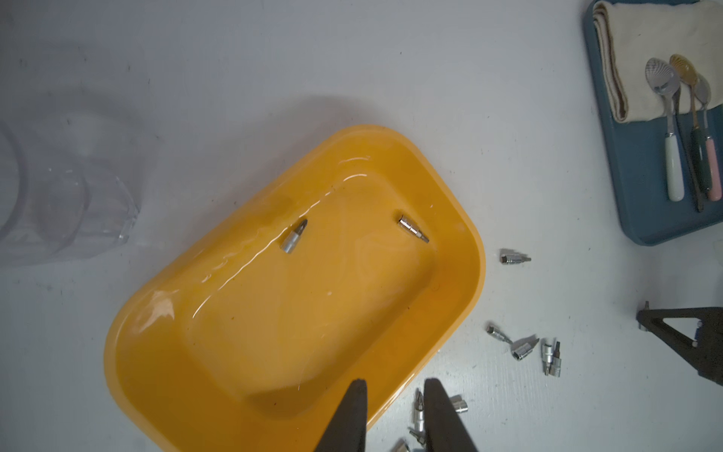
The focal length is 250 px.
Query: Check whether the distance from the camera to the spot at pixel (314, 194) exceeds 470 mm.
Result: nope
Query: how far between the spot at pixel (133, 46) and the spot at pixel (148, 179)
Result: About 109 mm, straight-line.
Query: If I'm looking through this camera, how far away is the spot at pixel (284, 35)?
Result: Estimated at 247 mm.
